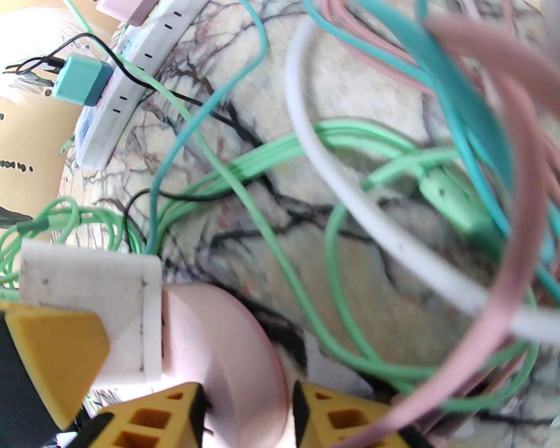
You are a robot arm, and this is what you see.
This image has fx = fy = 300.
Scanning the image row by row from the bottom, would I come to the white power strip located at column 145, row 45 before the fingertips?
No.

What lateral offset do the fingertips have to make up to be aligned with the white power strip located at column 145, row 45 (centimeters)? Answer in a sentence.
The side offset from the fingertips to the white power strip located at column 145, row 45 works out to 8.6cm to the left.

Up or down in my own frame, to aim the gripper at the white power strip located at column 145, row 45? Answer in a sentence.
In the tool frame, pointing straight at the white power strip located at column 145, row 45 requires the gripper to move up.

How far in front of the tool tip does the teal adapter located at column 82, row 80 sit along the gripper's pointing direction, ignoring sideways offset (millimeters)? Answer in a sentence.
Along where the gripper points, the separation between its tips and the teal adapter located at column 82, row 80 is 170mm.

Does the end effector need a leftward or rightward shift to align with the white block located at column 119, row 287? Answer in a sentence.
Aligning the TCP with the white block located at column 119, row 287 requires a shift to the left.

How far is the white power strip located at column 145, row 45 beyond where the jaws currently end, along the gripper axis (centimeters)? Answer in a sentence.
The gripper's remaining advance to be level with the white power strip located at column 145, row 45 is 17.2cm.

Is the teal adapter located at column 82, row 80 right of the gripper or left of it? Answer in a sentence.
With respect to the fingers, the teal adapter located at column 82, row 80 is located on the left.

